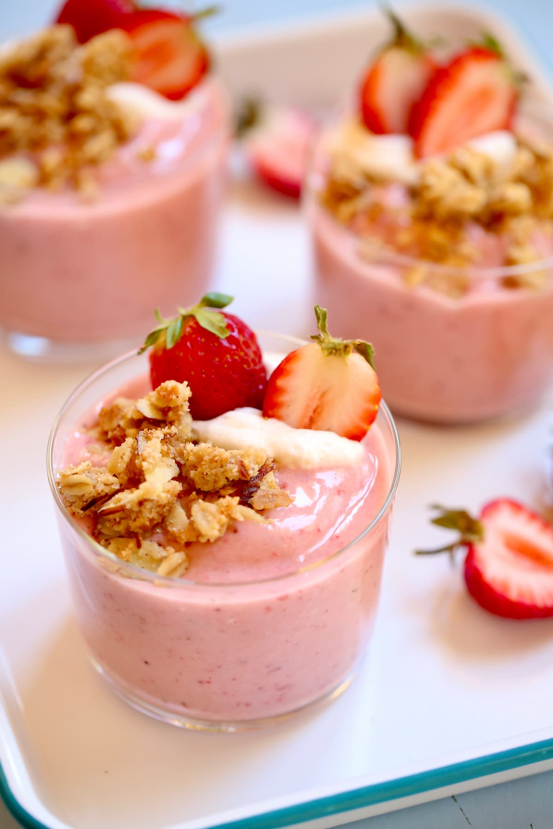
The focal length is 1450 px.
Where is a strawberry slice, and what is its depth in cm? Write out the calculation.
Location: (326, 385)
Opposite edges: (266, 391), (377, 380)
Apparent size = √((377 - 266)² + (391 - 380)²) = 112 px
Physical size ≈ 2.6 cm
Depth = focal length · physical size / apparent size = 1450 · 2.6 / 112 = 33.7 cm
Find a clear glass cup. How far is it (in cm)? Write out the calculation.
Location: (223, 622)
Opposite edges: (61, 536), (359, 659)
Apparent size = √((359 - 61)² + (659 - 536)²) = 322 px
Physical size ≈ 7.5 cm
Depth = focal length · physical size / apparent size = 1450 · 7.5 / 322 = 33.8 cm
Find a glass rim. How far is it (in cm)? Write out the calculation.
Location: (183, 581)
Opposite edges: (49, 481), (385, 514)
Apparent size = √((385 - 49)² + (514 - 481)²) = 338 px
Physical size ≈ 7.5 cm
Depth = focal length · physical size / apparent size = 1450 · 7.5 / 338 = 32.2 cm
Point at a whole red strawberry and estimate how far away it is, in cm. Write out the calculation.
Location: (208, 358)
Opposite edges: (156, 312), (260, 408)
Apparent size = √((260 - 156)² + (408 - 312)²) = 142 px
Physical size ≈ 3.4 cm
Depth = focal length · physical size / apparent size = 1450 · 3.4 / 142 = 34.7 cm
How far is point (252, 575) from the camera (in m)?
0.321
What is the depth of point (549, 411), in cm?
46.7
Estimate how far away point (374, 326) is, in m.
0.437
